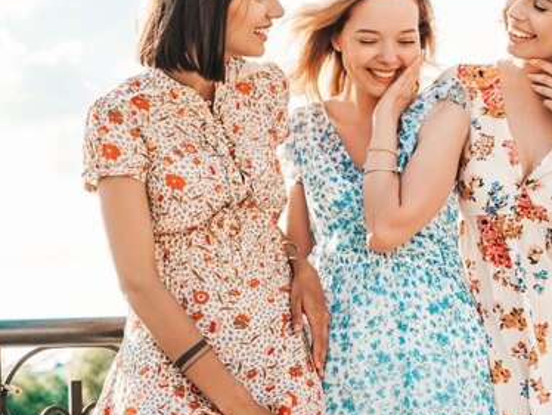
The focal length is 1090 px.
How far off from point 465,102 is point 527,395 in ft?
2.23

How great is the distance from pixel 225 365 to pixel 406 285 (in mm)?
504

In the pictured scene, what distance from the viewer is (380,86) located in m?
2.50

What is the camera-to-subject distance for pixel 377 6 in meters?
2.51

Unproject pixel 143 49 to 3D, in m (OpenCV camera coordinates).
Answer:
(-0.26, -0.31, 2.18)

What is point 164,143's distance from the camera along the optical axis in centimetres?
205

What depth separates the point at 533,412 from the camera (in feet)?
7.91

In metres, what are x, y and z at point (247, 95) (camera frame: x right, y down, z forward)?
(-0.06, -0.23, 2.23)

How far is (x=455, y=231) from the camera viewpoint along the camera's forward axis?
244cm

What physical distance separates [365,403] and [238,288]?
0.41m

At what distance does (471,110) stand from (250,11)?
2.04 ft

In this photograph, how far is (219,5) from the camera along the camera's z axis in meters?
2.13

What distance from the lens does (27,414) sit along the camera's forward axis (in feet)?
81.9

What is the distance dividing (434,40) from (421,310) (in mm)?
710

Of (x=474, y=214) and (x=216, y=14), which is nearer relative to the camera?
(x=216, y=14)

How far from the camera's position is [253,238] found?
213 centimetres

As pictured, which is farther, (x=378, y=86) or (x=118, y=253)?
(x=378, y=86)

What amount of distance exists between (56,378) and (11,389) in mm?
29743

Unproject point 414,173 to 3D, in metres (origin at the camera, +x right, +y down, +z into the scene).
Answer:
(0.29, -0.07, 2.31)

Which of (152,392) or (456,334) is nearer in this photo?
(152,392)

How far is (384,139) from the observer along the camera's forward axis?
93.1 inches
